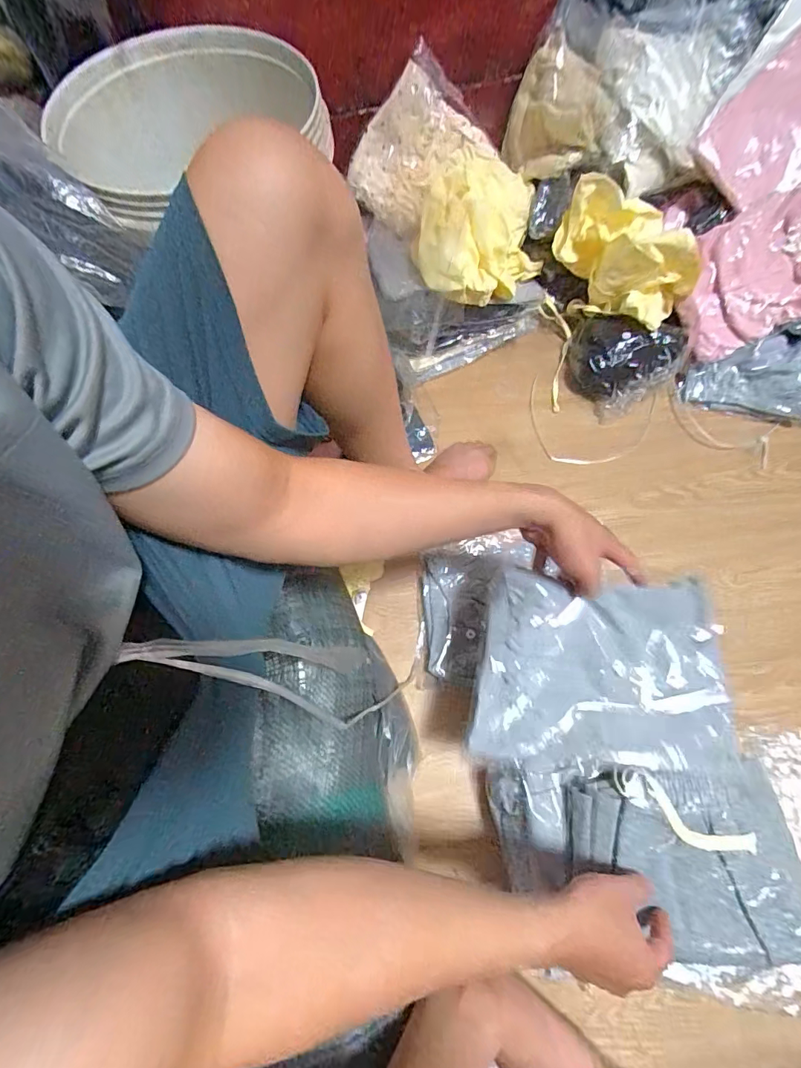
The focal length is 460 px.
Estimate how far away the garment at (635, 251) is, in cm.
70.2
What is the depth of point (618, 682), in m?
0.447
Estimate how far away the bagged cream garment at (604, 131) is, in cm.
70.8
